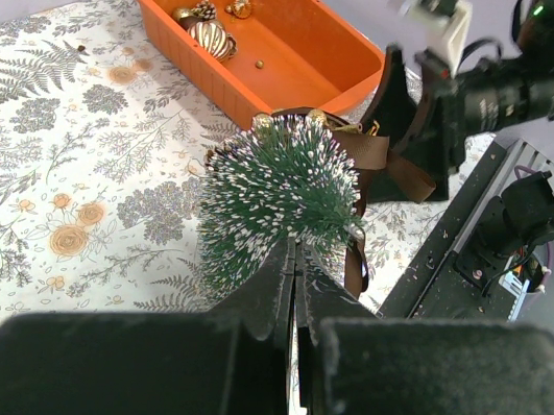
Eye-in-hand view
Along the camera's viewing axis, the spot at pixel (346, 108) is 594 mm out.
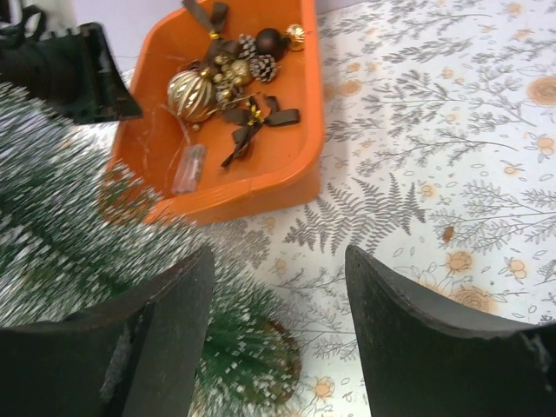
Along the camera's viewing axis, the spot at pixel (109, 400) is 65 mm out.
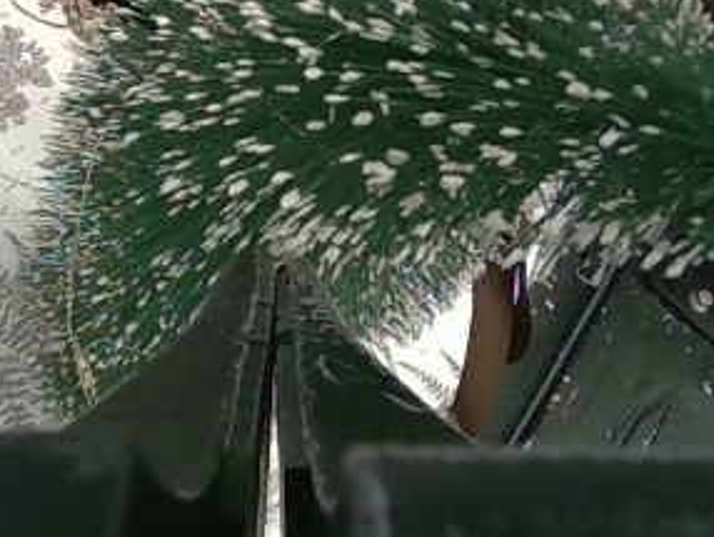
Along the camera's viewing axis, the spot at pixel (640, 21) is 95 mm out.
